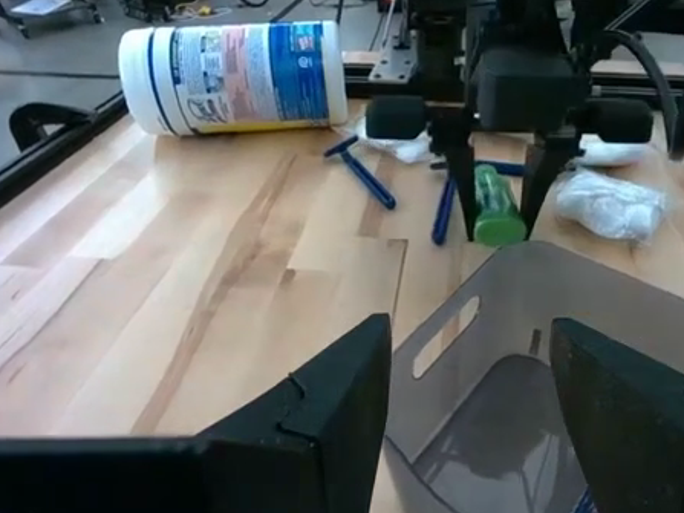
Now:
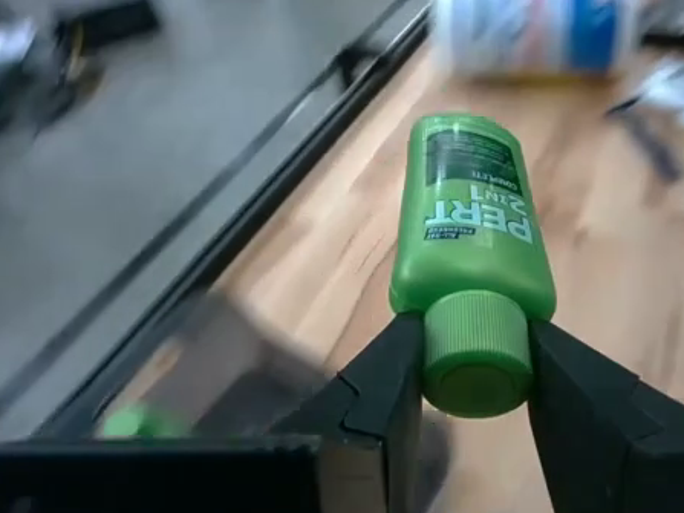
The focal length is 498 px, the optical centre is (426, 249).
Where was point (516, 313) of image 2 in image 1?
moved
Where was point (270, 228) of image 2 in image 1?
out of view
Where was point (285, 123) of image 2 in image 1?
hidden
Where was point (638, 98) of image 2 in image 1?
[356, 138]
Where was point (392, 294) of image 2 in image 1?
moved
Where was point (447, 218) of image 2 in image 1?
moved
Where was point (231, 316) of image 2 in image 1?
out of view
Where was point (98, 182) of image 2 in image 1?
out of view
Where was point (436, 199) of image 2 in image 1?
moved
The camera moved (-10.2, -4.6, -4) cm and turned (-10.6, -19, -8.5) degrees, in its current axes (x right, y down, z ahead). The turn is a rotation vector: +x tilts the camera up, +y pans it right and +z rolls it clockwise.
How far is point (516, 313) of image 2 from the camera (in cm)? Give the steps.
Same point in image 1: it moved, so can't triangulate
Depth: about 10.1 cm
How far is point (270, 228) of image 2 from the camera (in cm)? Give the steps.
Same point in image 1: out of view, so can't triangulate
Depth: about 46.3 cm
